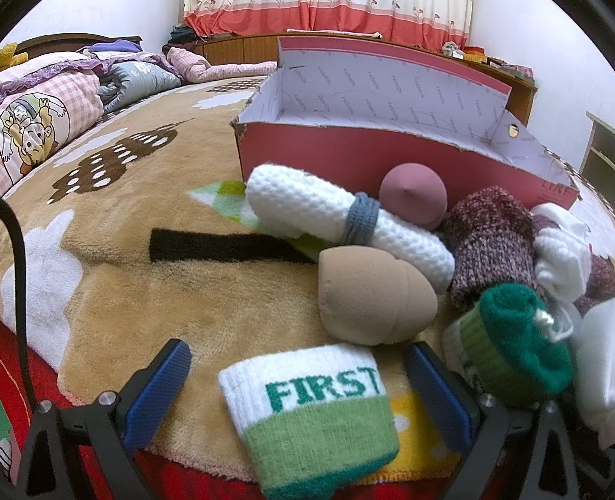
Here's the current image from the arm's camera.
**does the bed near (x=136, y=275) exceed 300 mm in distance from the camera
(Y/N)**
N

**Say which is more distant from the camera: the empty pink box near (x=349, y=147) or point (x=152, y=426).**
the empty pink box near (x=349, y=147)

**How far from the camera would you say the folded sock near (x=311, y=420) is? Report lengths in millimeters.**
61 mm

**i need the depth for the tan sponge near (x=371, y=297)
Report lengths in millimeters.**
89 mm

